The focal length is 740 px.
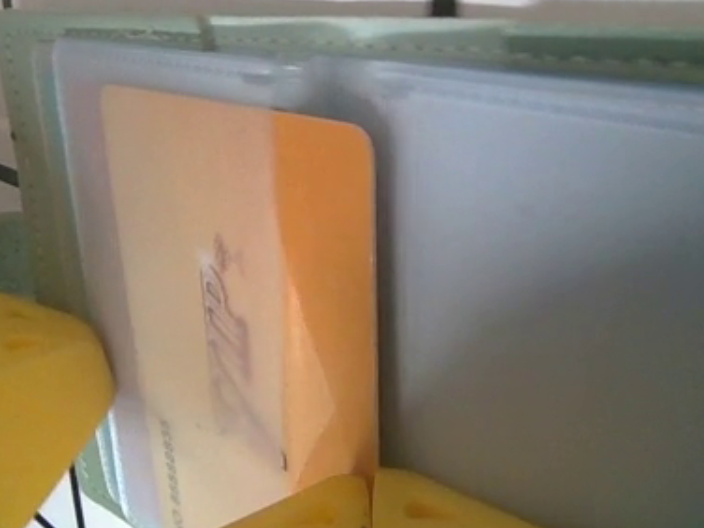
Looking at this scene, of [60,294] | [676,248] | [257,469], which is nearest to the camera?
[676,248]

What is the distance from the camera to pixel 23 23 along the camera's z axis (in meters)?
0.134

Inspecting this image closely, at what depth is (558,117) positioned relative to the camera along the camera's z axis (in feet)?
0.219

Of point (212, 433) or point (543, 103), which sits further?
point (212, 433)

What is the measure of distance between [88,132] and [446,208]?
0.227 ft

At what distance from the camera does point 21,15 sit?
135 mm

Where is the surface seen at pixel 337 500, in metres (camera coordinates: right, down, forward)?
(-0.002, 0.026, 0.083)

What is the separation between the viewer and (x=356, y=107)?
8.2 cm

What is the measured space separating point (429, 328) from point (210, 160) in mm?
38

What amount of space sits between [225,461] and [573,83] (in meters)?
0.080

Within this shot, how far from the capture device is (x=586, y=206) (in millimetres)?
68

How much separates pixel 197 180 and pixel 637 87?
2.42 inches

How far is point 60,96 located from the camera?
0.403 feet

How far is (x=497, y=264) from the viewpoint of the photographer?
0.076 metres

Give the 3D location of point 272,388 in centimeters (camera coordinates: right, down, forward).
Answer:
(-1.1, 1.7, 10.3)

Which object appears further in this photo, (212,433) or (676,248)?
(212,433)

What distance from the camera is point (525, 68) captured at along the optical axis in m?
0.070

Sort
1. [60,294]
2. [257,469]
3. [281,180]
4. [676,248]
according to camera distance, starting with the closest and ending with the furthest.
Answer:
[676,248]
[281,180]
[257,469]
[60,294]

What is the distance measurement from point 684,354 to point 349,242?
0.037m

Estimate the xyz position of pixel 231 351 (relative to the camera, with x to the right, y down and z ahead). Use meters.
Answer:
(-0.017, 0.013, 0.108)

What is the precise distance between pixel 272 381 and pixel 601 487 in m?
0.046

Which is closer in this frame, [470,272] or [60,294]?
[470,272]

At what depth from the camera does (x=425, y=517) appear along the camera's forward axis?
80 millimetres
